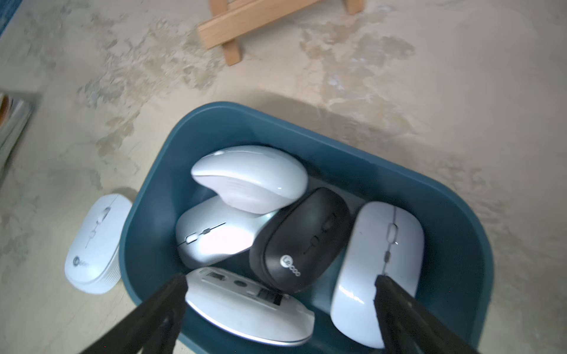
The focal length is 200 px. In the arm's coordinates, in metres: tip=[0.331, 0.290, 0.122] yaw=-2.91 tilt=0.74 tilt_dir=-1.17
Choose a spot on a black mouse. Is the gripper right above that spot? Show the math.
Black mouse: at (300, 241)
Spot straight below the gripper: (293, 266)
Error right in the image ≈ 0.005 m
Error up in the image ≈ 0.018 m
Image right, in the arm's axes = (cos(yaw), sin(yaw)) = (cos(-2.91), sin(-2.91)) = (-0.973, -0.230)
Image up, in the arm's axes = (-sin(yaw), cos(yaw)) = (0.230, -0.973)
Move = error right × image right + error up × image up = 0.005 × (-0.973, -0.230) + 0.018 × (0.230, -0.973) = (-0.001, -0.019) m
Target = tip + move = (0.331, 0.290) + (-0.001, -0.019) = (0.330, 0.271) m
Length of the move = √((-0.001)² + (-0.019)²) = 0.019 m
Lined up (within 0.02 m)? 0.019 < 0.02, so yes
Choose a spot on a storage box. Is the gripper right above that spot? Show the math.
Storage box: at (223, 124)
Spot straight below the gripper: (293, 266)
Error right in the image ≈ -0.065 m
Error up in the image ≈ 0.116 m
Image right, in the arm's axes = (cos(yaw), sin(yaw)) = (cos(-2.91), sin(-2.91)) = (-0.973, -0.230)
Image up, in the arm's axes = (-sin(yaw), cos(yaw)) = (0.230, -0.973)
Move = error right × image right + error up × image up = -0.065 × (-0.973, -0.230) + 0.116 × (0.230, -0.973) = (0.090, -0.098) m
Target = tip + move = (0.331, 0.290) + (0.090, -0.098) = (0.421, 0.192) m
Length of the move = √(0.090² + (-0.098)²) = 0.133 m
Lined up (within 0.02 m)? 0.133 ≥ 0.02, so no
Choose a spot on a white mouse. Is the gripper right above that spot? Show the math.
White mouse: at (257, 177)
Spot straight below the gripper: (293, 266)
Error right in the image ≈ -0.030 m
Error up in the image ≈ 0.066 m
Image right, in the arm's axes = (cos(yaw), sin(yaw)) = (cos(-2.91), sin(-2.91)) = (-0.973, -0.230)
Image up, in the arm's axes = (-sin(yaw), cos(yaw)) = (0.230, -0.973)
Move = error right × image right + error up × image up = -0.030 × (-0.973, -0.230) + 0.066 × (0.230, -0.973) = (0.044, -0.057) m
Target = tip + move = (0.331, 0.290) + (0.044, -0.057) = (0.375, 0.233) m
Length of the move = √(0.044² + (-0.057)²) = 0.072 m
Lined up (within 0.02 m)? 0.072 ≥ 0.02, so no
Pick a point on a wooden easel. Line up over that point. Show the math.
Wooden easel: at (241, 15)
Spot straight below the gripper: (293, 266)
Error right in the image ≈ -0.049 m
Error up in the image ≈ 0.220 m
Image right, in the arm's axes = (cos(yaw), sin(yaw)) = (cos(-2.91), sin(-2.91)) = (-0.973, -0.230)
Image up, in the arm's axes = (-sin(yaw), cos(yaw)) = (0.230, -0.973)
Move = error right × image right + error up × image up = -0.049 × (-0.973, -0.230) + 0.220 × (0.230, -0.973) = (0.098, -0.203) m
Target = tip + move = (0.331, 0.290) + (0.098, -0.203) = (0.429, 0.087) m
Length of the move = √(0.098² + (-0.203)²) = 0.225 m
Lined up before moving (within 0.02 m)? 0.225 ≥ 0.02, so no
